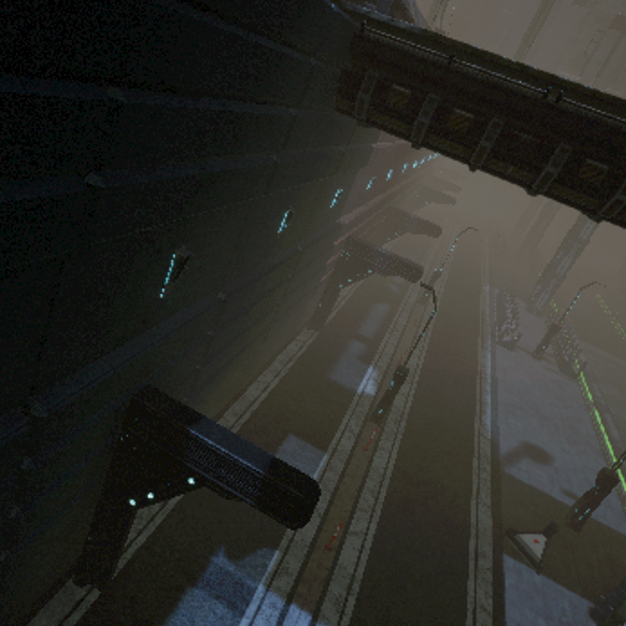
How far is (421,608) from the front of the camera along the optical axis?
15.3m

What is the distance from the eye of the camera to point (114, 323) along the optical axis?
8.28m

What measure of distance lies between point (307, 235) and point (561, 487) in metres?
14.7

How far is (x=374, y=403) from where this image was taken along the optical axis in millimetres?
24200

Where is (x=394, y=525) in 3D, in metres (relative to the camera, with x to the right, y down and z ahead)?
(2.32, 6.38, 17.76)

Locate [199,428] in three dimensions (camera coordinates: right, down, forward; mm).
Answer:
(-1986, 1988, 9728)

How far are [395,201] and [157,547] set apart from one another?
31910 mm

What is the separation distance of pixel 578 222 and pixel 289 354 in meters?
31.1

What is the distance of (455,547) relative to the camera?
18103 millimetres

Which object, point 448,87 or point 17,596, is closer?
point 17,596

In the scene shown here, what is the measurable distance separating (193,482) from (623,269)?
80.5m

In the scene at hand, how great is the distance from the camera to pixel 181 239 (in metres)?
9.19

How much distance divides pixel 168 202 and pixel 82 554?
7.82 m

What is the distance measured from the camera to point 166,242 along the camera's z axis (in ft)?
28.6

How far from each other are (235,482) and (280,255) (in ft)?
27.4

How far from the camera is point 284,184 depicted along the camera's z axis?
12.6m

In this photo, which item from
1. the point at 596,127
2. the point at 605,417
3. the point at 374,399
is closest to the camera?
the point at 596,127

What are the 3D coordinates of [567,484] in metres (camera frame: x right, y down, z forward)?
(9.95, 6.87, 24.77)

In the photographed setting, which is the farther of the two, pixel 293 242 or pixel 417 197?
pixel 417 197

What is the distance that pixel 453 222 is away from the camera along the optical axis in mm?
74789

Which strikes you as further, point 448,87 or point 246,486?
point 448,87

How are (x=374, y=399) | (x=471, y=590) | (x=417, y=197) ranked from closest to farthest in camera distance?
(x=471, y=590) → (x=374, y=399) → (x=417, y=197)

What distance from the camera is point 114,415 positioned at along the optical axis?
942 centimetres
